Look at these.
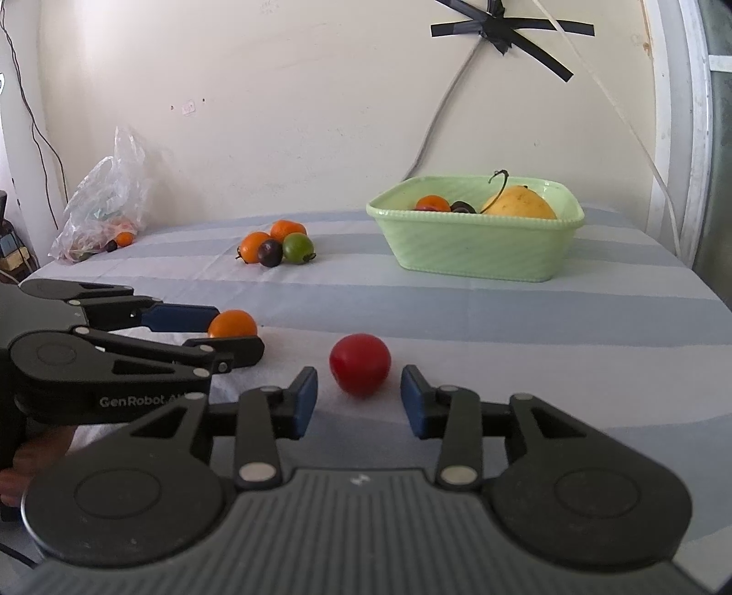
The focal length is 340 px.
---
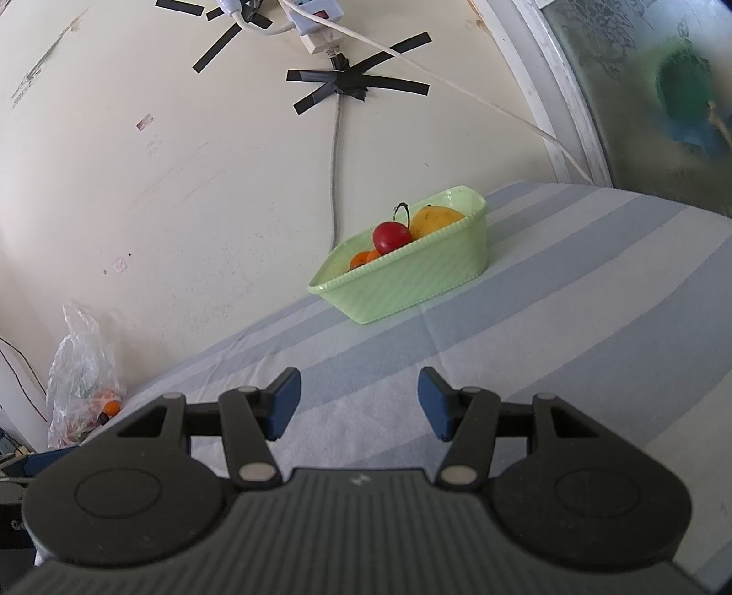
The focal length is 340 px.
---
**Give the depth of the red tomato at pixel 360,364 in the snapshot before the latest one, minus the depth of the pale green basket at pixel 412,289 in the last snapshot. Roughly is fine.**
-13 cm

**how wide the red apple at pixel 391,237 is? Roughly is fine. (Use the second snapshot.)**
Roughly 3 cm

